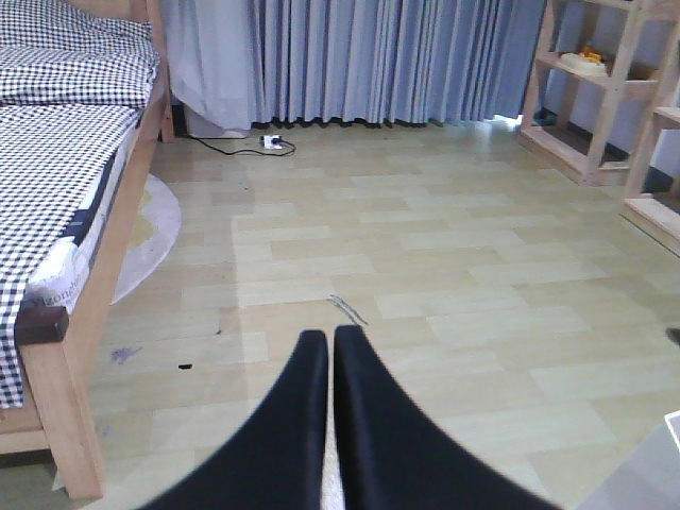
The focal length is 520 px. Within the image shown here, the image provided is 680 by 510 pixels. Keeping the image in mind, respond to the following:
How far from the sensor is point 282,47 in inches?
112.87

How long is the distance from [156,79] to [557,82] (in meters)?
2.273

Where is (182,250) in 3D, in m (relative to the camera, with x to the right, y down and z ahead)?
(-0.523, 0.063, 1.872)

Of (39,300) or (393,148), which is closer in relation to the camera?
(39,300)

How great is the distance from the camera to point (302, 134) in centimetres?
302.6

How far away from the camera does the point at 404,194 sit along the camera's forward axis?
2379 mm

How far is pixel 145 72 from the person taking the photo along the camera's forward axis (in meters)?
1.907

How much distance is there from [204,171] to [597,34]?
7.063 ft

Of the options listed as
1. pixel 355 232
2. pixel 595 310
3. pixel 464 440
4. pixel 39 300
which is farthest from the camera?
pixel 355 232

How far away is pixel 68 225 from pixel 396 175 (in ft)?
5.775

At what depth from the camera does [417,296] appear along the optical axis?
1.713 meters

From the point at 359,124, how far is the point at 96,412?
7.793 ft

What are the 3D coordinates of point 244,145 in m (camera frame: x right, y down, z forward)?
(-0.453, -0.468, 2.821)

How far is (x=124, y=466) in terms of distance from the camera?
1.113m

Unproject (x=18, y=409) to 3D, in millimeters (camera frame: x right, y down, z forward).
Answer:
(-544, 310, 926)

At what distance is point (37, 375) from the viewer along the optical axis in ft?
2.890

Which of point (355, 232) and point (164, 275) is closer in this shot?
point (164, 275)

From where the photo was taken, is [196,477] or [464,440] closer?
[196,477]

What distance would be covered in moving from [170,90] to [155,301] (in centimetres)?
146.7

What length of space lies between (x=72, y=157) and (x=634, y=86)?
2263 mm

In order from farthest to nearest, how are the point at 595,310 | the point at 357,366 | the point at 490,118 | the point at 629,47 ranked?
1. the point at 490,118
2. the point at 629,47
3. the point at 595,310
4. the point at 357,366

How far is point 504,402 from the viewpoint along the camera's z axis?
134.9 cm

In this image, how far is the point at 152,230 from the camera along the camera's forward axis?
1.958m
